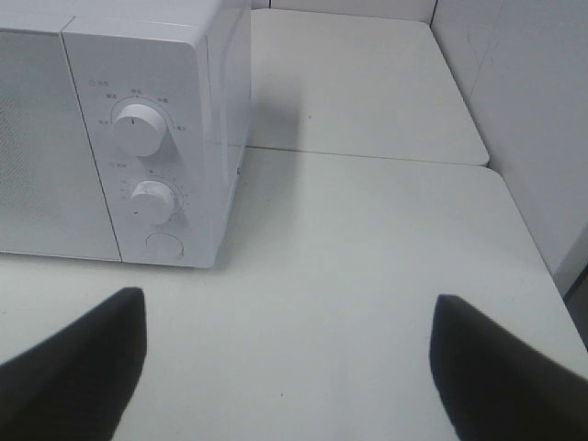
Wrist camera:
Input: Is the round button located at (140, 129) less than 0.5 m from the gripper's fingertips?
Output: Yes
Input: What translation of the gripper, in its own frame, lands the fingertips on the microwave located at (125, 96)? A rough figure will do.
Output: In the end effector's own frame, reaching the microwave located at (125, 96) takes a move of 0.12 m left, 0.02 m up and 0.25 m forward.
